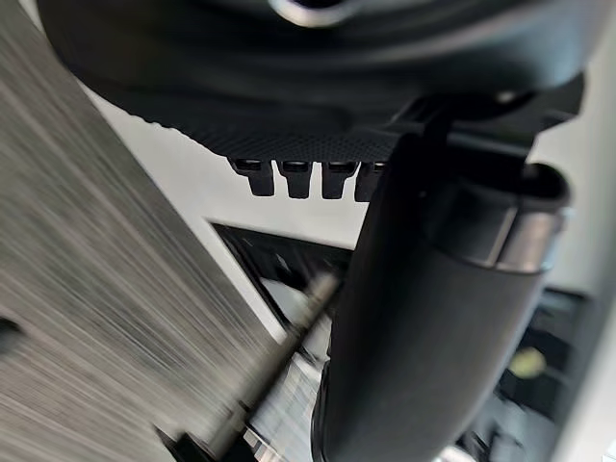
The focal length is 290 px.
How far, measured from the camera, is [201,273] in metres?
0.797

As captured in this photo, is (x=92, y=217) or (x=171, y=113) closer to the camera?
(x=171, y=113)

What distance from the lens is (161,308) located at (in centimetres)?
72.6

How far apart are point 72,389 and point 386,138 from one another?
832 mm

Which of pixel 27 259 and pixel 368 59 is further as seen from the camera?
pixel 27 259

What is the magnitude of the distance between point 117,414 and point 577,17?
936 millimetres

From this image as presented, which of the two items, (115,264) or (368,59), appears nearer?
(368,59)

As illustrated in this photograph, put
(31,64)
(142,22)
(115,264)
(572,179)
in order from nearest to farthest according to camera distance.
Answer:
(142,22) → (572,179) → (31,64) → (115,264)

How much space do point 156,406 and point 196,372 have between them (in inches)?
4.71

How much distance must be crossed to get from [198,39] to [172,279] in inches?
31.48

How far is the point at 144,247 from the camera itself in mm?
673

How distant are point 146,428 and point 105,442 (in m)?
0.094

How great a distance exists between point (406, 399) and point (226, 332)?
930mm

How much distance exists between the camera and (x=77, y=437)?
61.9cm

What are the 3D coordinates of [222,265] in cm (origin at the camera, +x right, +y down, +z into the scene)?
(-27.8, 5.3, 80.1)

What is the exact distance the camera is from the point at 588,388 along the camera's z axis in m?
0.283

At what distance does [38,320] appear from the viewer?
0.540 metres

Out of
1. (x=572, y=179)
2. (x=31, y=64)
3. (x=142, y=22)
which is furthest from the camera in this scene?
(x=31, y=64)

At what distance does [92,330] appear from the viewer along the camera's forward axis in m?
0.617

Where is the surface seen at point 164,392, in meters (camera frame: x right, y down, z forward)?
(-0.421, 0.388, 0.763)

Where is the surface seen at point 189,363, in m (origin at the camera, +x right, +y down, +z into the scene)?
(-0.375, 0.330, 0.809)

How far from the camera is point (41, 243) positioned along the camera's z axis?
52.8 cm

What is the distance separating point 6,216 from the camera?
484 millimetres
